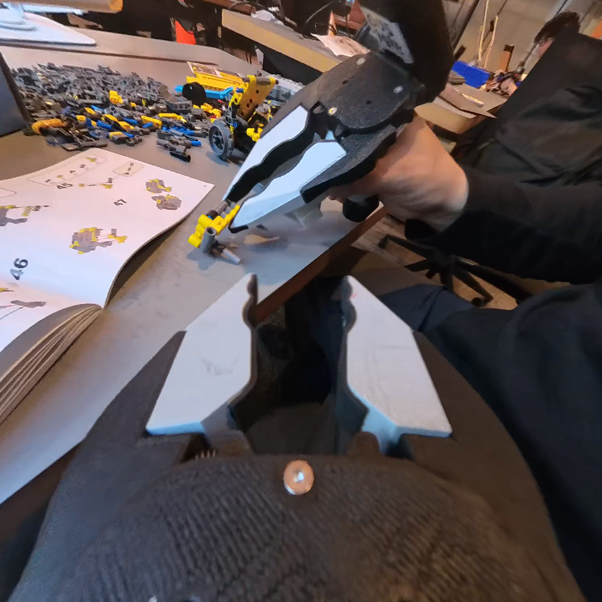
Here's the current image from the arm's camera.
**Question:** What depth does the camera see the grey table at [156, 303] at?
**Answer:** It's roughly 16.6 cm from the lens.

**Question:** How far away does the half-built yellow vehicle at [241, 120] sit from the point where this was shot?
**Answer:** Close to 31.0 cm.

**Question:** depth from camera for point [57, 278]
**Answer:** Maybe 15.0 cm.

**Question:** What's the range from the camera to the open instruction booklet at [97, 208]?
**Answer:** The depth is 19.7 cm.

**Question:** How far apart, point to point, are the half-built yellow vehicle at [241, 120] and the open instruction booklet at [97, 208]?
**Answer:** Roughly 20.6 cm in a straight line.

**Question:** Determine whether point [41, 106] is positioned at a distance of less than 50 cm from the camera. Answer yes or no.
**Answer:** Yes

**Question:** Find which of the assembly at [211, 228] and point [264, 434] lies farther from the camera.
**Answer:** I think point [264, 434].

